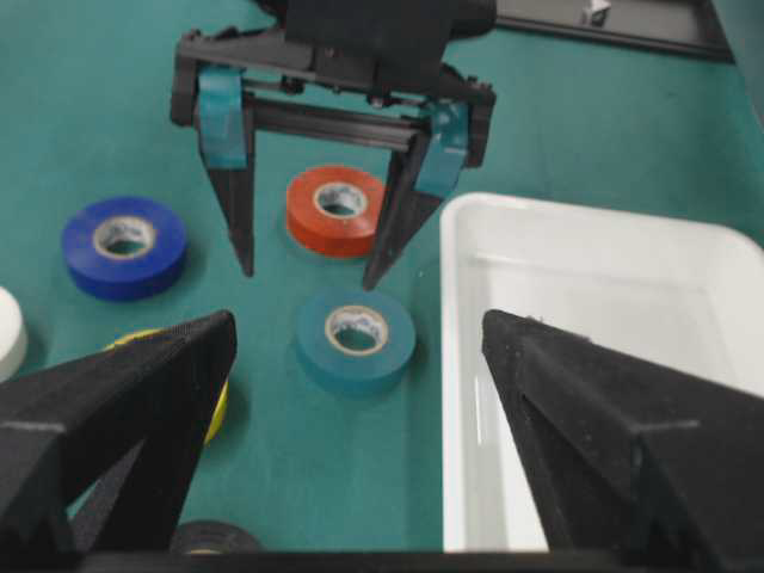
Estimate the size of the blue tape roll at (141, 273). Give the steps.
Physical span ≈ 6.8 cm
Opposite edges: (63, 248), (185, 248)
Span in the image = 185 - 63 = 122 px
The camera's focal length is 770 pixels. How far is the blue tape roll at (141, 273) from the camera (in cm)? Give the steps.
Distance = focal length · physical span / span in the image = 770 · 6.8 / 122 = 42.9 cm
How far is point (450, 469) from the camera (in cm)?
36.7
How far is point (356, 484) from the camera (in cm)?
39.6
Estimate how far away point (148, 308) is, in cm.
44.8
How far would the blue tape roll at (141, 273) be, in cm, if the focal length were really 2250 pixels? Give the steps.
Distance = focal length · physical span / span in the image = 2250 · 6.8 / 122 = 125.4 cm
